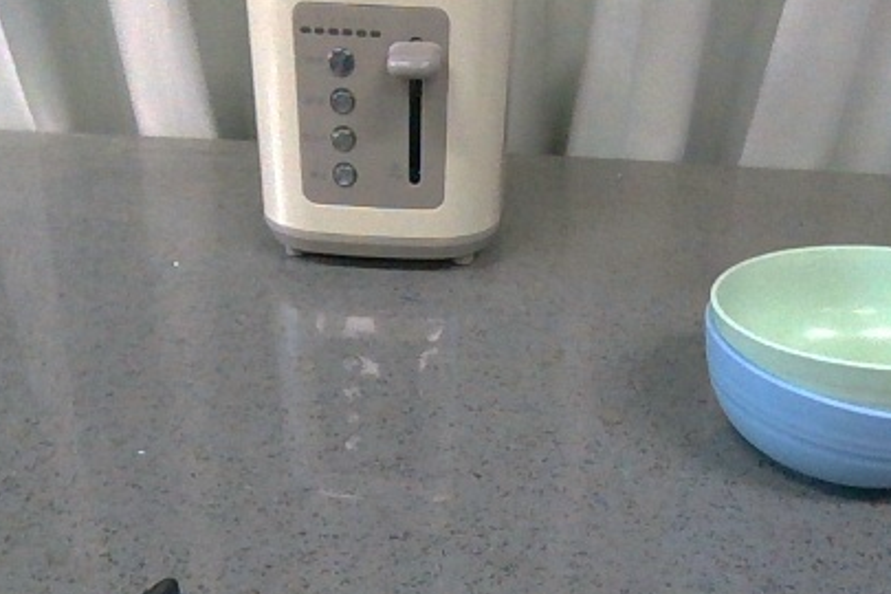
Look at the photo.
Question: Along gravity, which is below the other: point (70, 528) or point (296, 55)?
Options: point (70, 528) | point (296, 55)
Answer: point (70, 528)

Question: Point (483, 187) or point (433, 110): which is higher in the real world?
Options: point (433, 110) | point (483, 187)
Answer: point (433, 110)

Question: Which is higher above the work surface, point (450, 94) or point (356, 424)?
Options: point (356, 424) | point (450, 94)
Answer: point (450, 94)

